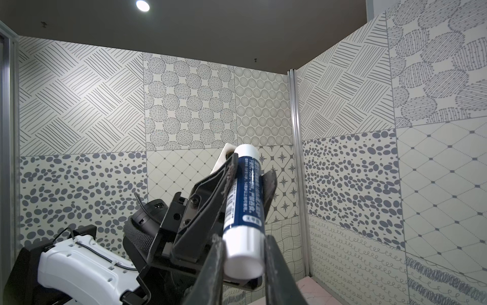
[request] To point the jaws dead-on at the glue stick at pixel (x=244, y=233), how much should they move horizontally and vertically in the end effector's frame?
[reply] To center the glue stick at pixel (x=244, y=233) on the tool axis, the gripper moves 1 mm to the right and 15 mm up.
